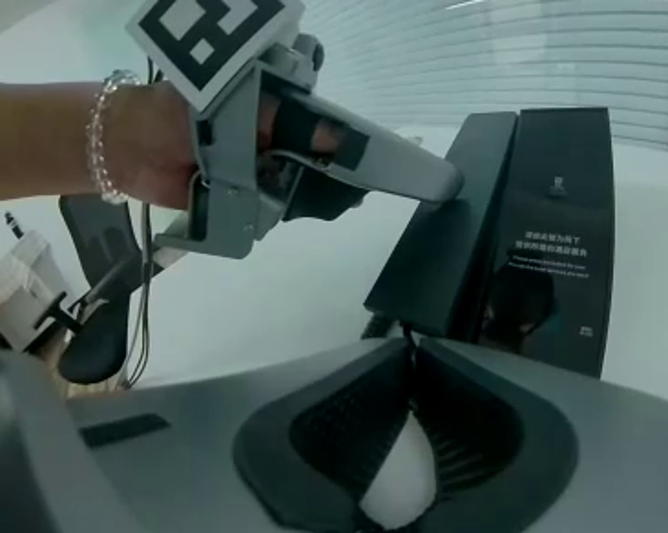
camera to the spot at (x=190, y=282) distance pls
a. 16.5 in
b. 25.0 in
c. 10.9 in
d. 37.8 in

a

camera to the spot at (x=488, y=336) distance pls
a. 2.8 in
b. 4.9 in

b

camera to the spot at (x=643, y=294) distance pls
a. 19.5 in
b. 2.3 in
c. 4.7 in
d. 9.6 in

c

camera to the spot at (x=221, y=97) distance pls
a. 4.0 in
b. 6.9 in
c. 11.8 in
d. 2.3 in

a

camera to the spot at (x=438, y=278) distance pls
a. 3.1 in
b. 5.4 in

b

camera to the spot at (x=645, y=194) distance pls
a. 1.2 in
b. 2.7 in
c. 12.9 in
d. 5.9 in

d

